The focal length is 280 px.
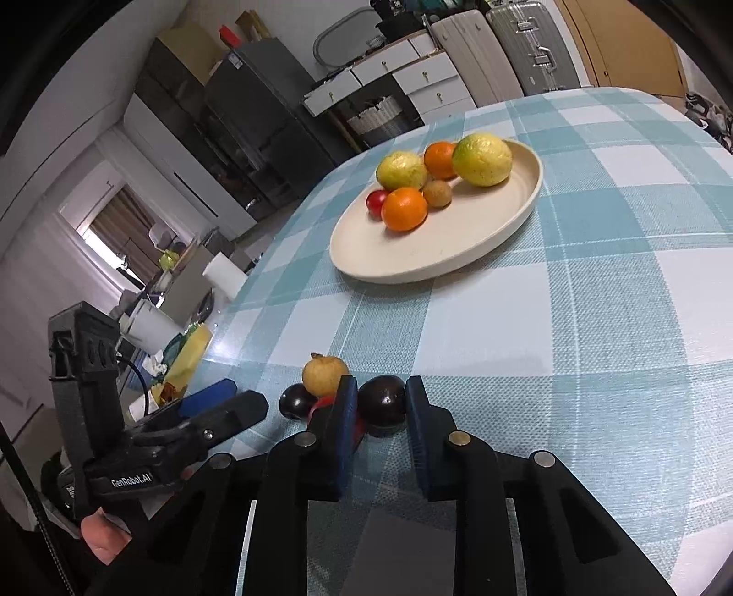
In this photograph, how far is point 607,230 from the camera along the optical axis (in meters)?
0.130

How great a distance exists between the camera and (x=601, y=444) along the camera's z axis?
0.261ft

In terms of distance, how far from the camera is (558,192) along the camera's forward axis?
17.2 centimetres

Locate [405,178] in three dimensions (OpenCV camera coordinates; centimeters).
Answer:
(2.4, -13.3, 24.8)

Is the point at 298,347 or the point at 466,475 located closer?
the point at 466,475

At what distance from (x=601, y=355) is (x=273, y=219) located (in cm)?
293.8

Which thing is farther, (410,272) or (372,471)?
(410,272)

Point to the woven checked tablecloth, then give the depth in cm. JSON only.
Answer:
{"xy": [596, 321], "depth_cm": 11.0}

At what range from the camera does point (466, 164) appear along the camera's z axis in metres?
0.195

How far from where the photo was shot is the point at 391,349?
17.5 cm

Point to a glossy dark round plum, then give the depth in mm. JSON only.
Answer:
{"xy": [381, 404], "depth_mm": 119}

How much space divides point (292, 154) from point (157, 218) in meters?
2.867

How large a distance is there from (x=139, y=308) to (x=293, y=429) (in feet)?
2.662

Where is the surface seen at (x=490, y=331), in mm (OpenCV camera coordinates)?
(59, 8, 144)

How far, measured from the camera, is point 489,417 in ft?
0.385

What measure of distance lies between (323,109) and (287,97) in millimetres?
325

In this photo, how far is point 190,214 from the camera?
2684mm

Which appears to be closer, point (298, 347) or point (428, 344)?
point (428, 344)

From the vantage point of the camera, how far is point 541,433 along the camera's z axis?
0.099m
